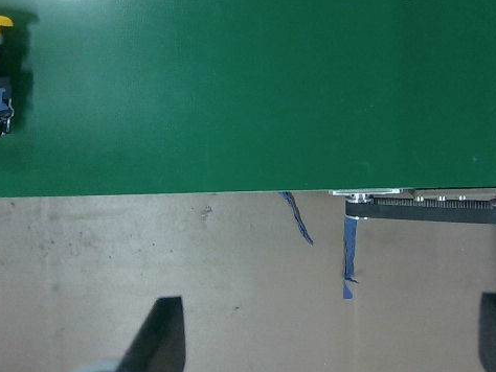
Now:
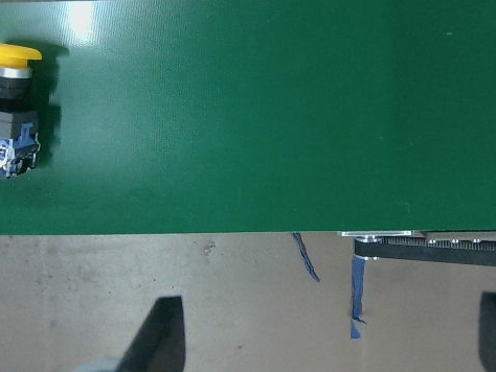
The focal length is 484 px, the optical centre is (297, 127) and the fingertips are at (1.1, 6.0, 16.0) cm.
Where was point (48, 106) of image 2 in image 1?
[21, 72]
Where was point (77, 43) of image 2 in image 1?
[51, 11]
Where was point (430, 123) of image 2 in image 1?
[417, 86]
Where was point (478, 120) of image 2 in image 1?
[464, 83]
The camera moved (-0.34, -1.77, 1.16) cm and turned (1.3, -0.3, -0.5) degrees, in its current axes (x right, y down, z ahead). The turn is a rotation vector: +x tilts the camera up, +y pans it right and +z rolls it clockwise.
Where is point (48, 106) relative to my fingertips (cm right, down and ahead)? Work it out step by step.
Same point in image 1: (21, 72)
Lens distortion: small
Corrected for the turn = (21, 72) rotated by (-1.3, 0.3, 0.5) degrees = (25, 81)
Disparity in y = 81 − 106 = -25 px
Pixels from centre = 81 − 127 = -46 px
Depth = (focal length × move down − pixels from centre × move ahead) / disparity = (484 × (-1.77) − (-46) × 1.16) / (-25) = (-856.68 − (-53.36)) / (-25) = -803.32 / (-25) = 32.1 cm
Right of the camera = (x − centre x) × depth / focal length = (48 − 297) × 32.1 / 484 = -16.5 cm
Down from the camera = (y − centre y) × depth / focal length = (106 − 127) × 32.1 / 484 = -1.4 cm
From the fingertips = (right, down, depth) − fingertips = (-16.5, -1.4, 32.1) − (1.1, 6.0, 16.0) = (-17.6, -7.4, 16.1) cm
Would the fingertips close on that exact spot? no
